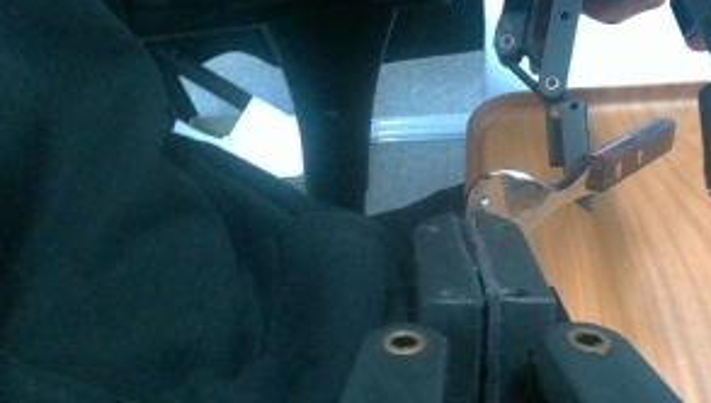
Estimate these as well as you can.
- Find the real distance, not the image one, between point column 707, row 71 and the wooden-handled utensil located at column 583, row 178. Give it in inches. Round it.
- Just about 9 inches.
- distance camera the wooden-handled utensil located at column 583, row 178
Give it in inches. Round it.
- Roughly 7 inches from the viewpoint.
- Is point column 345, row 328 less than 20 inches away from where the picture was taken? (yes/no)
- Yes.
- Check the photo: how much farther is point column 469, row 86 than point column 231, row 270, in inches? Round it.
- I'd say 54 inches.
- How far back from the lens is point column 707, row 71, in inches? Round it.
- The depth is 13 inches.
